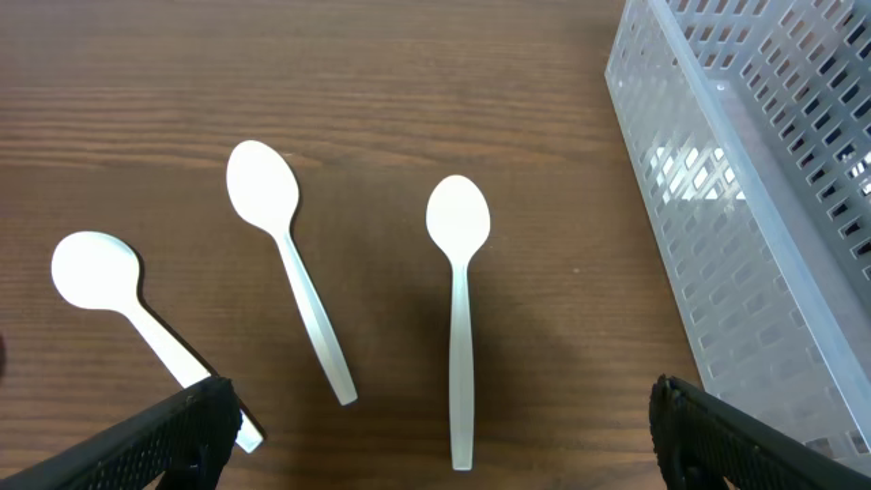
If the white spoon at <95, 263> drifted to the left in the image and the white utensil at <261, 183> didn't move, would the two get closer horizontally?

No.

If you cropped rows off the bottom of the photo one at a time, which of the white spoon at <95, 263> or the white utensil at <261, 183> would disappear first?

The white spoon.

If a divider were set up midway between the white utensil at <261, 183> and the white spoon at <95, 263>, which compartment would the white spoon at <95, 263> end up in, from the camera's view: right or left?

Left.

